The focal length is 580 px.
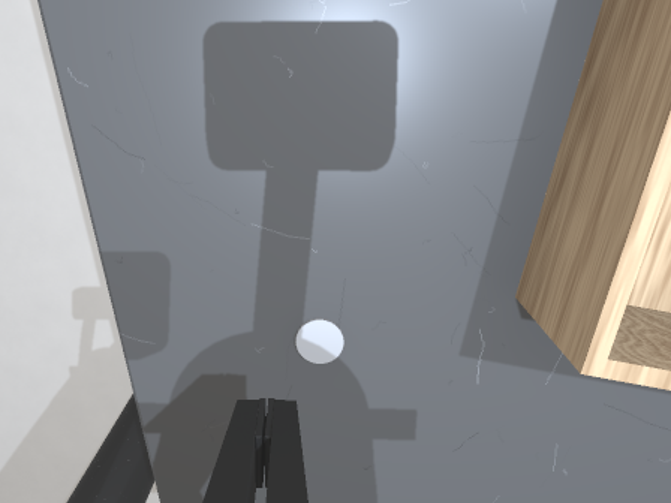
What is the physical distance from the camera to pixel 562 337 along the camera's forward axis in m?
0.191

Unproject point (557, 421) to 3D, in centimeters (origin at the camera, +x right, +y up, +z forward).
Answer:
(9.1, -7.0, 25.1)

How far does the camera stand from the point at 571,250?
195mm

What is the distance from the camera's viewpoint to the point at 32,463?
129.5cm

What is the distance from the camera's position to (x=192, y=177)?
0.218 metres

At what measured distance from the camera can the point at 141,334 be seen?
0.237 meters

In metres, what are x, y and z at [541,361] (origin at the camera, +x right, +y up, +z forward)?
(0.082, -0.044, 0.243)

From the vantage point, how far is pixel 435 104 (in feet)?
0.696

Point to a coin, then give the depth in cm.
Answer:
[319,340], 23.6 cm

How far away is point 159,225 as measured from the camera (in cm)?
22.3

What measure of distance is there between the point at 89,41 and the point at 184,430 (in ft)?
0.534

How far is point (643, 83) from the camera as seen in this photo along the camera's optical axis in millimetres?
169
